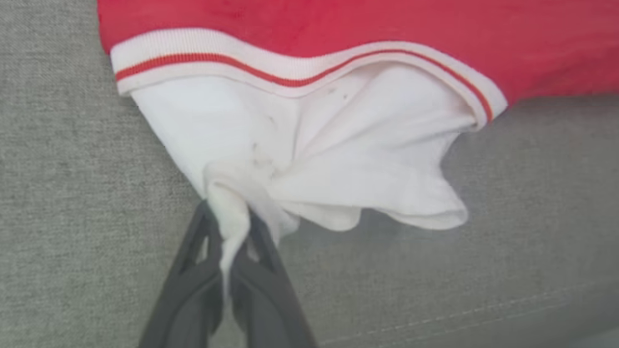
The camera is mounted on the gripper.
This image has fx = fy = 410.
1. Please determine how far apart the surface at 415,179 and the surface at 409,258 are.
37 millimetres
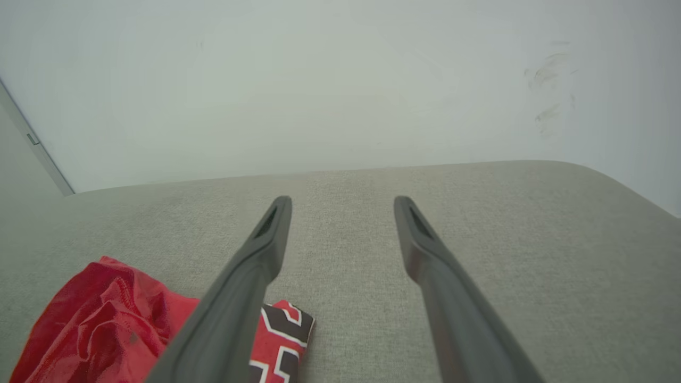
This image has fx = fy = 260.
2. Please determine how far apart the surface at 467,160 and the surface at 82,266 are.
722 millimetres
